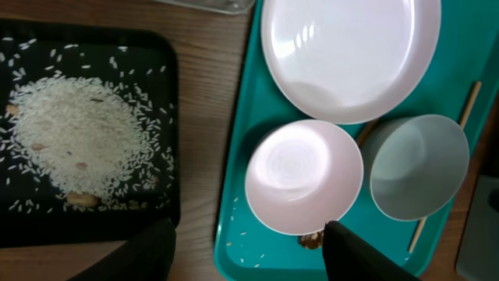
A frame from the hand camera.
The along-axis distance from the fingertips to the shallow black rectangular plastic tray near (31, 222) works out to 12 cm.
The lateral move that lines the hand up with the shallow black rectangular plastic tray near (31, 222) is 22 cm left.
